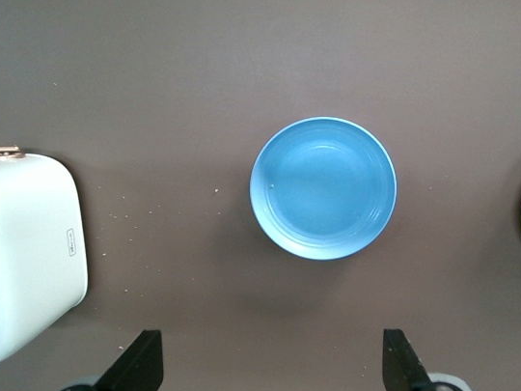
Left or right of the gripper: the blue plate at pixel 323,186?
right
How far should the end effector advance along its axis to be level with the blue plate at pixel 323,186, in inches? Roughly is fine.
~14 inches
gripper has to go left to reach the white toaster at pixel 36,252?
yes
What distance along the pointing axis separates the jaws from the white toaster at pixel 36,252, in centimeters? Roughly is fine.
~27 centimeters
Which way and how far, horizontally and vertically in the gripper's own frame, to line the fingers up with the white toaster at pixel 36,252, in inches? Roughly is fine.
left by 12 inches, then down by 1 inch
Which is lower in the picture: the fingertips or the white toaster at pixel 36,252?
the fingertips
